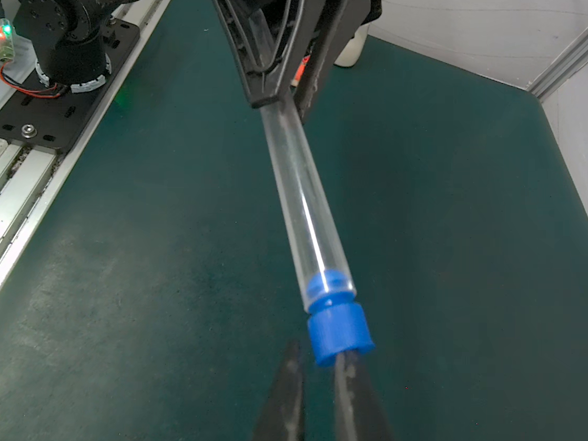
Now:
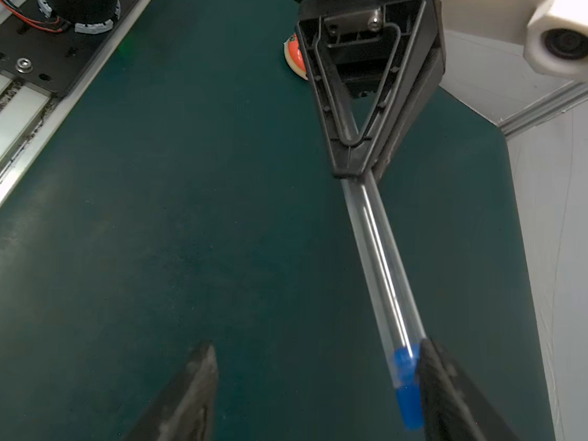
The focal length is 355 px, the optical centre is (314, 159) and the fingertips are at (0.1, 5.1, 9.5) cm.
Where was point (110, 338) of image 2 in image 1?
[131, 369]
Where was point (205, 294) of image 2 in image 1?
[222, 313]
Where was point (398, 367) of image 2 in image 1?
[309, 295]
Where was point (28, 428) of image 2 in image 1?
out of view
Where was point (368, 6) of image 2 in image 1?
out of view
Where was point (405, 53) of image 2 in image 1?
out of view
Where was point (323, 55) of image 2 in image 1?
[235, 0]
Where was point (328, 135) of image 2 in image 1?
[243, 70]
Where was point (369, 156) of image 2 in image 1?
[282, 76]
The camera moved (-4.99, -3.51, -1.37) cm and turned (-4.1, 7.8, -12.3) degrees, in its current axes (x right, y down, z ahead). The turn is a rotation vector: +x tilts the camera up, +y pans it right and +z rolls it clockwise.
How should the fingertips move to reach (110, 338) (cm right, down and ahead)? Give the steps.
In image 1: (131, 369)
Lens distortion: small
Without the rotation = (131, 369) rotated by (4.1, -7.8, 12.3) degrees = (32, 303)
Shift in x = 32 - 110 = -78 px
Pixels from centre = 32 - 314 = -282 px
Depth = (focal length × move right - pixels from centre × move ahead) / shift = (355 × (-4.99) - (-282) × (-1.37)) / (-78) = (-1771.45 - 386.34) / (-78) = -2157.79 / (-78) = 27.7 cm
Right of the camera ≈ -16.0 cm
Down from the camera ≈ 13.1 cm
Offset = (right, down, depth) - fingertips = (-16.0, 13.1, 27.7) - (0.1, 5.1, 9.5) = (-16.1, 8.0, 18.2) cm
Between the fingers? no
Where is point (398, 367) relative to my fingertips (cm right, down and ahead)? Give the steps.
In image 1: (309, 295)
Lens distortion: small
Without the rotation = (309, 295) rotated by (4.1, -7.8, 12.3) degrees = (235, 259)
Shift in x = 235 - 398 = -163 px
Pixels from centre = 235 - 314 = -79 px
Depth = (focal length × move right - pixels from centre × move ahead) / shift = (355 × (-4.99) - (-79) × (-1.37)) / (-163) = (-1771.45 - 108.23) / (-163) = -1879.68 / (-163) = 11.5 cm
Right of the camera ≈ 2.7 cm
Down from the camera ≈ 6.3 cm
Offset = (right, down, depth) - fingertips = (2.7, 6.3, 11.5) - (0.1, 5.1, 9.5) = (2.6, 1.2, 2.0) cm
Between the fingers? no
